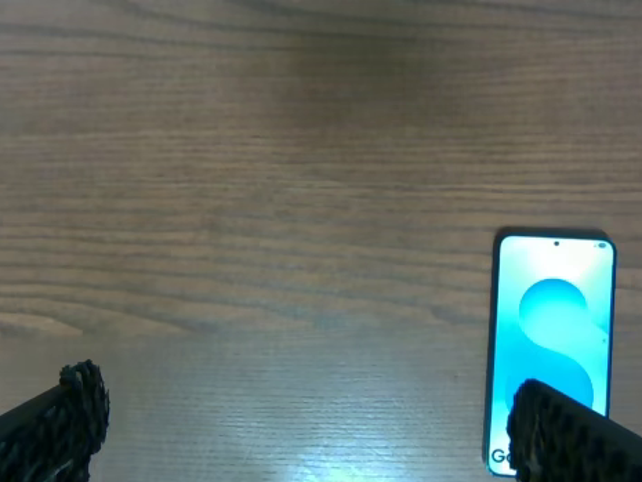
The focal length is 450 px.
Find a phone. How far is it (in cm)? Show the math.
Position in the image: (550, 343)
Edge pixels: (489, 350), (610, 356)
Span in pixels = sqrt((610 - 489)**2 + (356 - 350)**2) = 121 px
True span ~ 7.6 cm
Depth = focal length * true span / span in pixels = 450 * 7.6 / 121 = 28.3 cm
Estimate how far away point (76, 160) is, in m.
0.32
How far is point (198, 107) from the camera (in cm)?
31.5
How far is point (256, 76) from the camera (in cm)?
31.3
